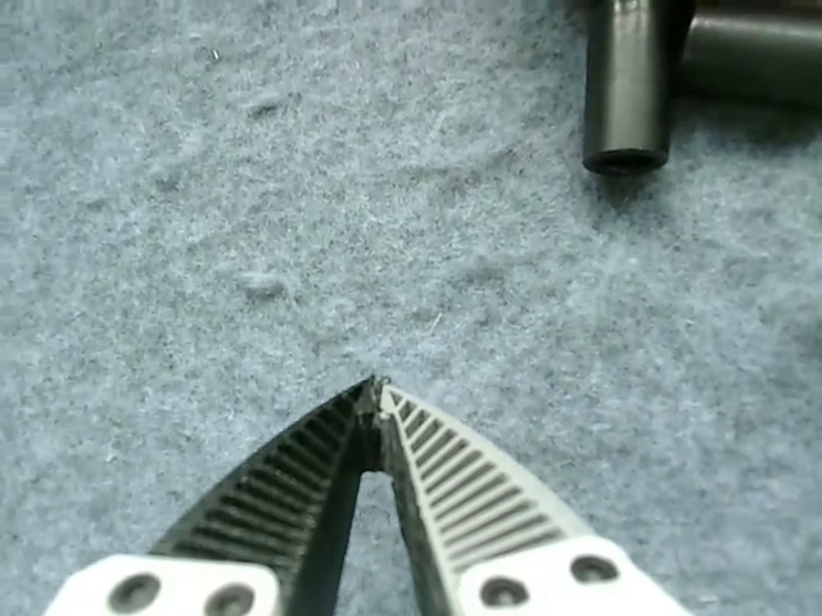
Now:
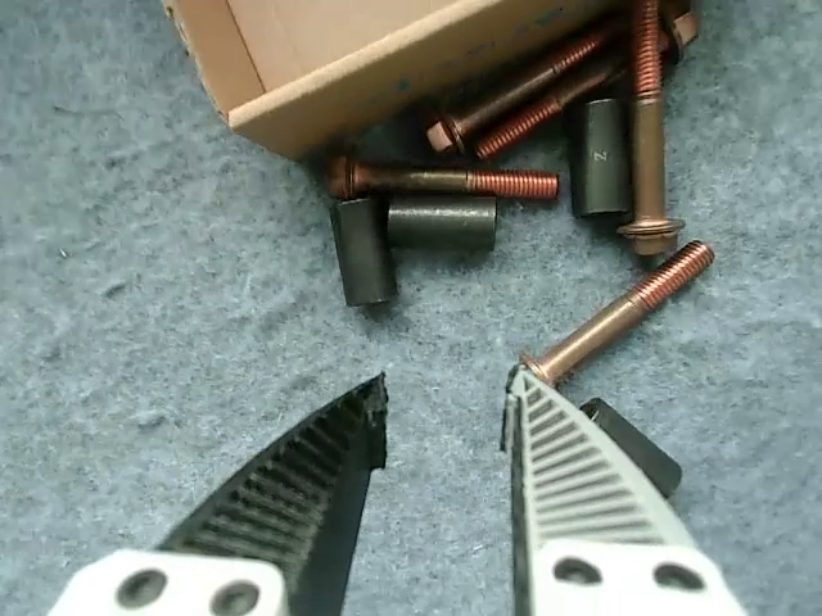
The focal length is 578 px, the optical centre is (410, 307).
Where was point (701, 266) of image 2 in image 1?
out of view
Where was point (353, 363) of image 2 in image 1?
[564, 262]
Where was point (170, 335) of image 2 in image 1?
[317, 180]
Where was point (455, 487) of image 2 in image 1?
[687, 487]
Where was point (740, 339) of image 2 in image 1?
out of view
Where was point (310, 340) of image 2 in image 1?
[507, 217]
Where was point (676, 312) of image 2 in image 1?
out of view
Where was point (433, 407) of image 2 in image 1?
[679, 351]
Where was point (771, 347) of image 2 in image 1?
out of view
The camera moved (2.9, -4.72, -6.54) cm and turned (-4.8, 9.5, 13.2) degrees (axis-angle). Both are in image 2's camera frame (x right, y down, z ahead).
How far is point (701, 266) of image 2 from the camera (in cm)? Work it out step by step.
In image 1: out of view, so can't triangulate
Depth ≈ 18.2 cm
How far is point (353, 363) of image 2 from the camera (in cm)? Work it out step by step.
In image 1: (564, 262)
Lens distortion: small
Corrected for the turn = (564, 262) rotated by (4.8, -9.5, -13.2) degrees = (447, 192)
Parallax in y = 192 − 363 = -171 px
Pixels from centre = 192 − 307 = -115 px
Depth = (focal length × move down − pixels from centre × move ahead) / parallax = (578 × (-4.72) − (-115) × (-6.54)) / (-171) = (-2728.16 − 752.1) / (-171) = -3480.26 / (-171) = 20.4 cm
